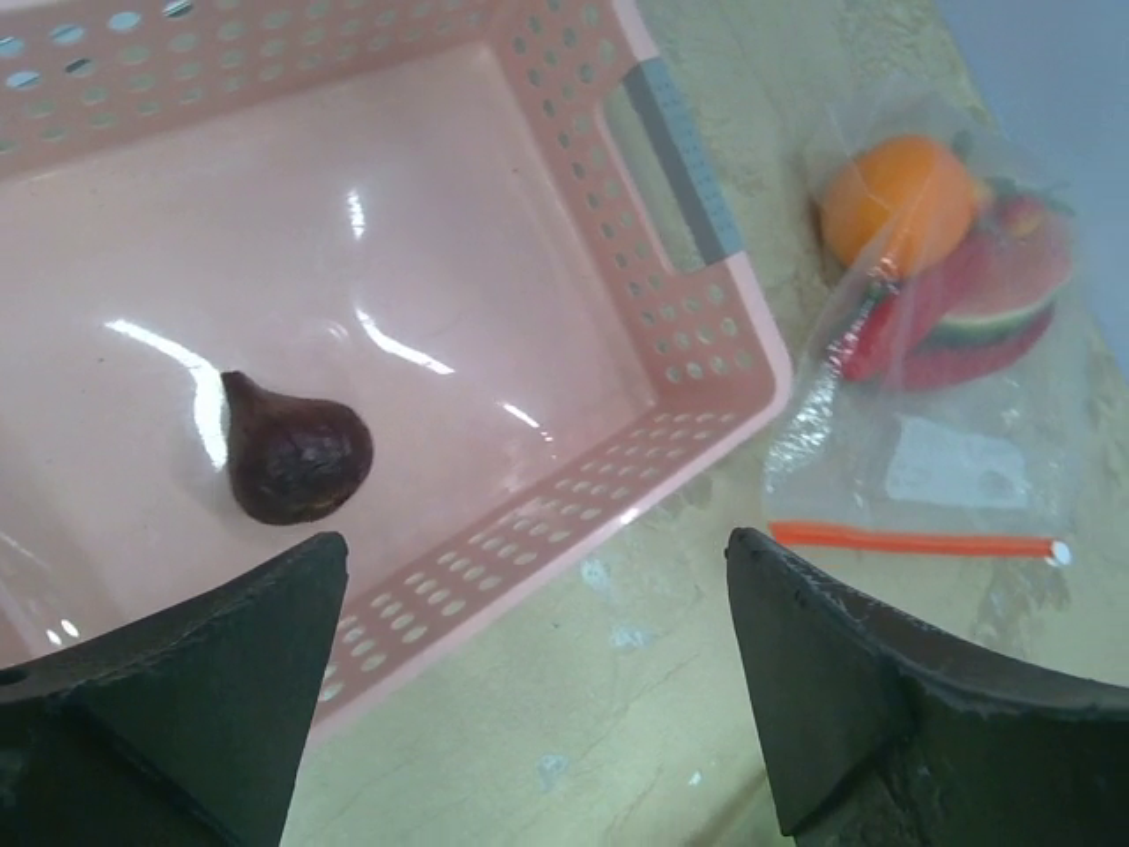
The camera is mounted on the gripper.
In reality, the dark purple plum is five centimetres wide.
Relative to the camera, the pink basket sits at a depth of thirty centimetres.
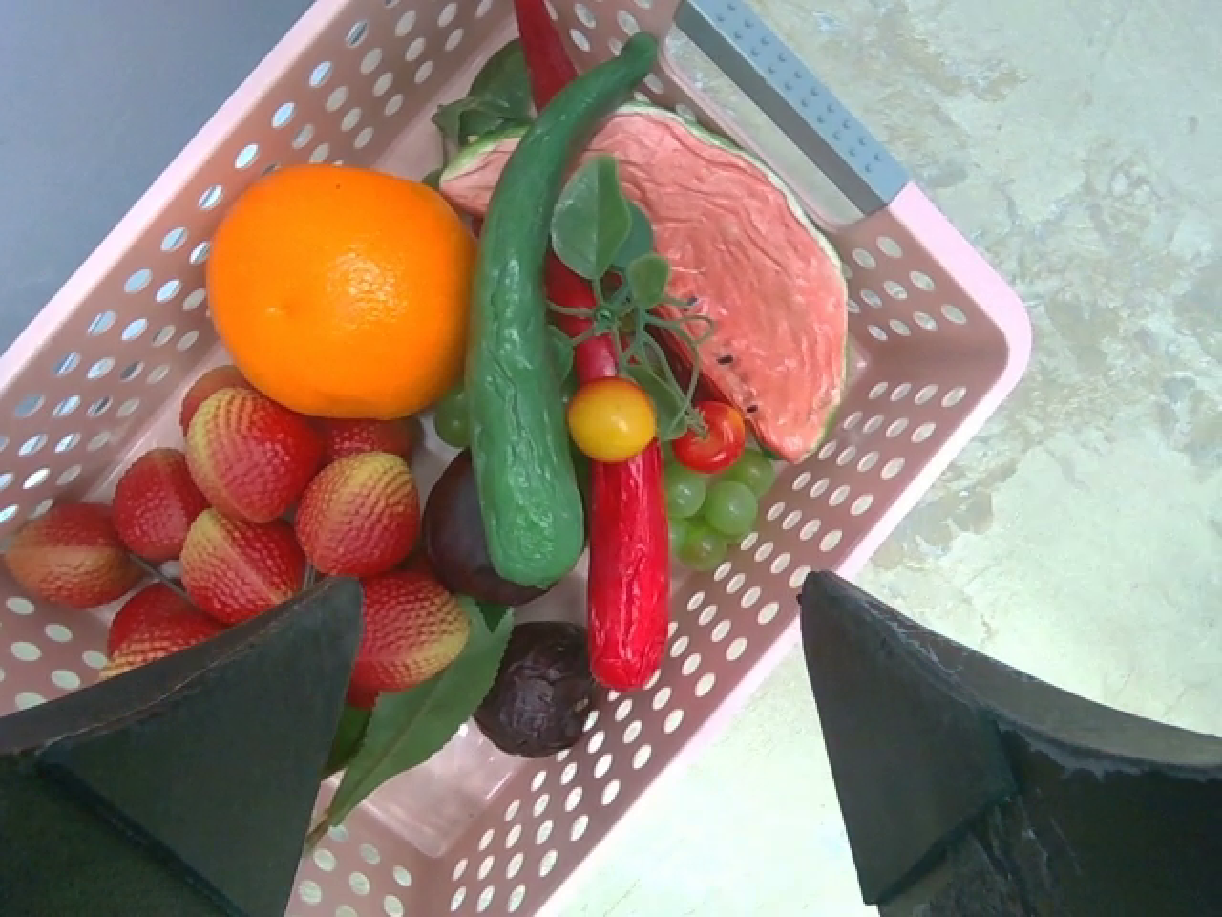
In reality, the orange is seven centimetres wide.
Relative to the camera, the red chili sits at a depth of twenty-two centimetres.
